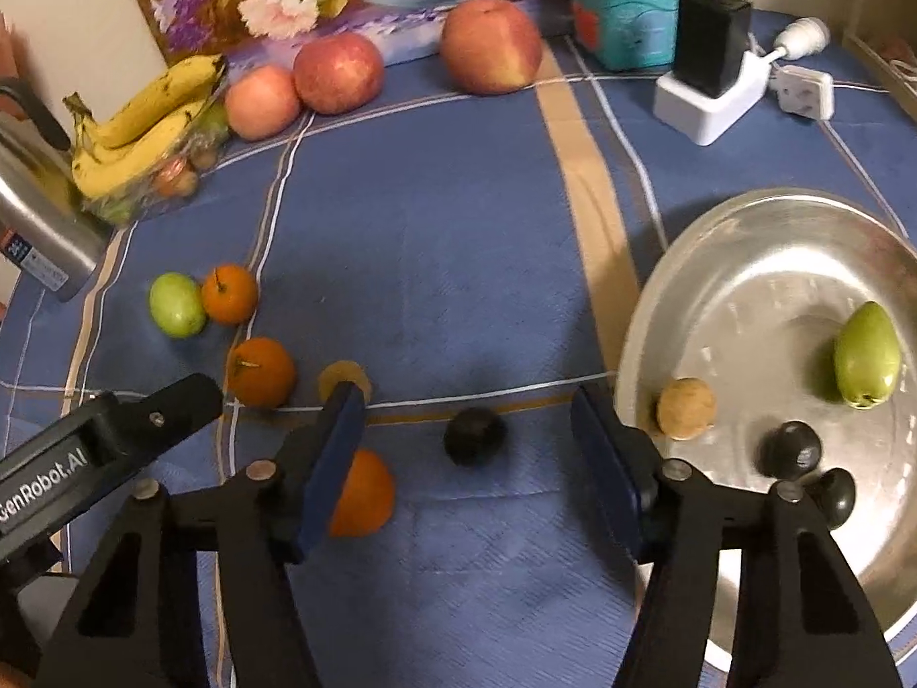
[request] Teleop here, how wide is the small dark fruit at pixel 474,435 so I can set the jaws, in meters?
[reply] 0.026 meters.
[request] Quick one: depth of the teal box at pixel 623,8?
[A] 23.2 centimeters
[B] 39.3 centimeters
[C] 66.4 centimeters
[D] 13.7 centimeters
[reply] A
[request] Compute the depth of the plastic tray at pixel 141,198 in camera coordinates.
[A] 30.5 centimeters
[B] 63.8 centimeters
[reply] A
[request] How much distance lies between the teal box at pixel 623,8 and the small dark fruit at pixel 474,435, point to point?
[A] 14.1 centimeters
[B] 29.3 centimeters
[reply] B
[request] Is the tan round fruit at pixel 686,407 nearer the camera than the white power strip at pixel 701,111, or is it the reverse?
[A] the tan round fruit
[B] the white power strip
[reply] A
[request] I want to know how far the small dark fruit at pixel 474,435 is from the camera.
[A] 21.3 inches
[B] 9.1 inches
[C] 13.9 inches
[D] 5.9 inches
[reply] D
